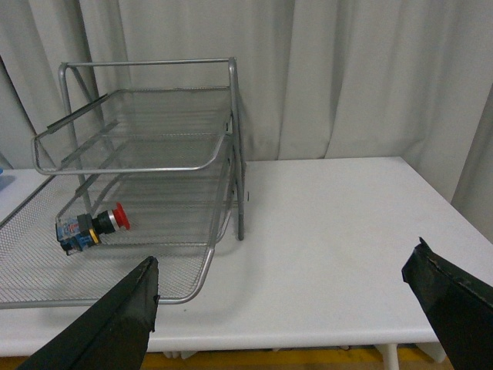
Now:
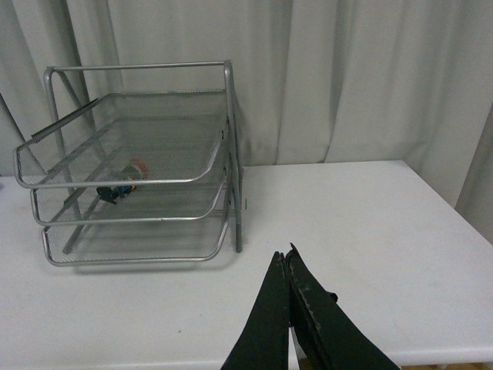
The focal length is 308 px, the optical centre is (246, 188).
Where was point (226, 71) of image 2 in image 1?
[231, 67]
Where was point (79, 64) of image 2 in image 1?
[90, 61]
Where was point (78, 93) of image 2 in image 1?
[89, 89]
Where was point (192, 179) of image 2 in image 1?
[198, 167]
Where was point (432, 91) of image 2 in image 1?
[429, 89]
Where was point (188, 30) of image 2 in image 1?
[194, 29]
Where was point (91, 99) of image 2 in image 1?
[100, 94]
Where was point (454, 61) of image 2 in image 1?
[450, 60]
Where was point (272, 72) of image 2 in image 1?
[274, 70]
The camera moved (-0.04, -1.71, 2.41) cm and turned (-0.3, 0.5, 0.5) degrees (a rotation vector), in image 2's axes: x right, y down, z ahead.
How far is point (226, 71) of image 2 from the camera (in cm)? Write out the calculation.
In image 1: (231, 67)
Lens distortion: small
With the camera's turn undone = (231, 67) rotated by (0.3, -0.5, -0.5) degrees = (227, 65)
Shift in y = 65 − 71 = -6 px, too small to triangulate
Depth ≈ 43.2 cm
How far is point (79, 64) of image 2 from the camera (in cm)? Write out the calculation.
In image 1: (90, 61)
Lens distortion: small
With the camera's turn undone = (90, 61) rotated by (0.3, -0.5, -0.5) degrees = (85, 60)
Shift in x = 85 − 79 = 6 px, too small to triangulate
Depth ≈ 58.3 cm
